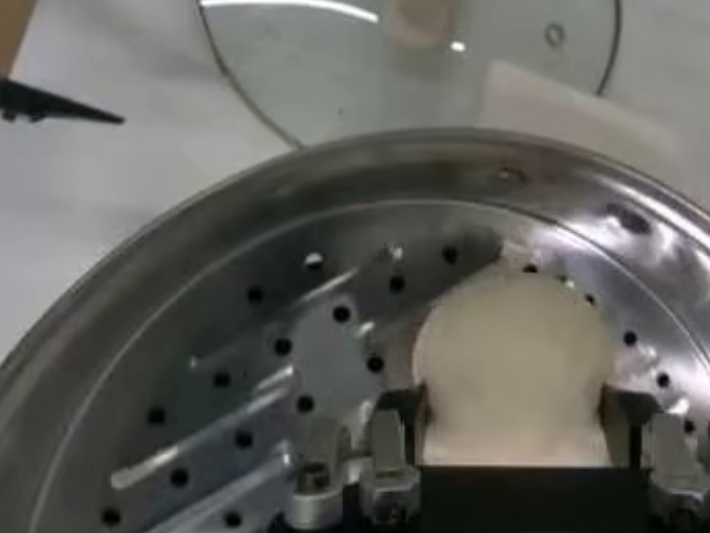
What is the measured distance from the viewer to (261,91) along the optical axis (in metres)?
0.419

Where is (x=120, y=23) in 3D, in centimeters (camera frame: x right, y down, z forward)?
(-13.4, -14.2, 42.0)

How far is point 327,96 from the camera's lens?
1.377 feet

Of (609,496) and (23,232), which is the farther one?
(23,232)

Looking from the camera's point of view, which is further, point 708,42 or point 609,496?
point 708,42

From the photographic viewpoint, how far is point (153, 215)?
409 mm

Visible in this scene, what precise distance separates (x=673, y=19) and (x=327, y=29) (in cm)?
24.4

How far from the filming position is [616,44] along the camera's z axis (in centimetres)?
43.5

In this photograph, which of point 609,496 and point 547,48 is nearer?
point 609,496

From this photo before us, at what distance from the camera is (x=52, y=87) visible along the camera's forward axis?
41.5cm

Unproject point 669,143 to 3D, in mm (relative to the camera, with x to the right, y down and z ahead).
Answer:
(215, -84, 432)

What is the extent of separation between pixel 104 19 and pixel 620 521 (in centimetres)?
39.8

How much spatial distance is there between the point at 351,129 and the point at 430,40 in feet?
0.234

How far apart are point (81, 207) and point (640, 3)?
382 mm

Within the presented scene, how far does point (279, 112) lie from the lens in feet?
1.369

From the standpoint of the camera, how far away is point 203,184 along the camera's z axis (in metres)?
0.412

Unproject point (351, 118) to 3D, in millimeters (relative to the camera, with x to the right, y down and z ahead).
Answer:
(-1, -90, 418)

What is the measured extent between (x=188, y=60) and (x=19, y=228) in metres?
0.131

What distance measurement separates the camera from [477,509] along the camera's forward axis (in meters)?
0.148

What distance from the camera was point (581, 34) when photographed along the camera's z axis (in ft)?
1.424

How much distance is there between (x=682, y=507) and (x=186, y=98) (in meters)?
0.359
